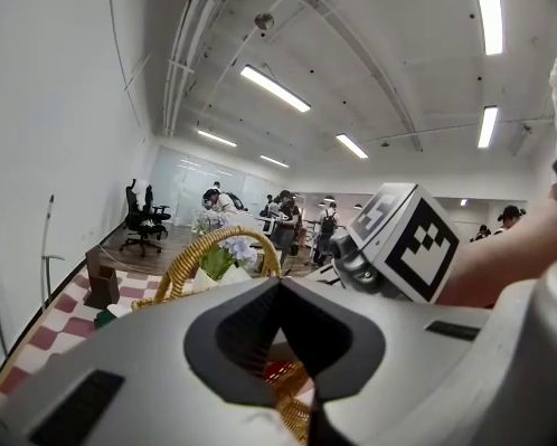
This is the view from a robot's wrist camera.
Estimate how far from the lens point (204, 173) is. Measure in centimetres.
482.9 centimetres.
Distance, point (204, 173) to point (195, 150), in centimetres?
79.3 centimetres.
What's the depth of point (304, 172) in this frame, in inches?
232.0 inches.
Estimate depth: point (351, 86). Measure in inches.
88.3 inches.
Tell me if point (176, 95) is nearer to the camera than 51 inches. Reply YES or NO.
NO.
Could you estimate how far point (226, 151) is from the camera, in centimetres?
505.9 centimetres.
